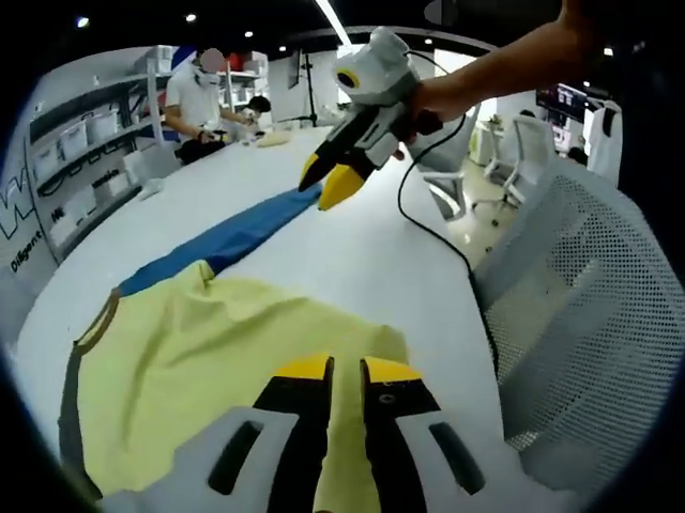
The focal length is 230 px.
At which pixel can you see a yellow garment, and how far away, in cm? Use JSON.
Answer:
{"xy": [214, 353], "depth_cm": 15.9}

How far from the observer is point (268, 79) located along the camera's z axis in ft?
11.64

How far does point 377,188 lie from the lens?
434mm

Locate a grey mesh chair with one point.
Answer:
(599, 299)

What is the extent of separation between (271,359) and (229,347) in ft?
0.14

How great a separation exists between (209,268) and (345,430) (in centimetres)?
22.6

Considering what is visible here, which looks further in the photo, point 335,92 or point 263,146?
point 335,92

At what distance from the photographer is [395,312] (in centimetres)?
19.8

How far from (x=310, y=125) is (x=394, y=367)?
222.9 centimetres

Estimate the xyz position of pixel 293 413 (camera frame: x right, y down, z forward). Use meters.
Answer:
(-0.018, 0.052, 0.061)

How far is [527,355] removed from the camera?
134mm

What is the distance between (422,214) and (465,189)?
8.458 ft

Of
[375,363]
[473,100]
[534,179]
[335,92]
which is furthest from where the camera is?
[335,92]

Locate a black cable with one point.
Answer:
(419, 224)

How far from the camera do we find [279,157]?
0.73 metres

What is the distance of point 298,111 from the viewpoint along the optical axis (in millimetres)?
4087

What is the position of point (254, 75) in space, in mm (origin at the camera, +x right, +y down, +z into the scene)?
(-1728, -3379, 2967)

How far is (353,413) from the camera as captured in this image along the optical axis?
0.12 meters

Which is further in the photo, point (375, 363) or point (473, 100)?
point (473, 100)

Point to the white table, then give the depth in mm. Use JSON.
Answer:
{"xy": [353, 267], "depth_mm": 249}

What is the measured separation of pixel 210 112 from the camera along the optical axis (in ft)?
3.21
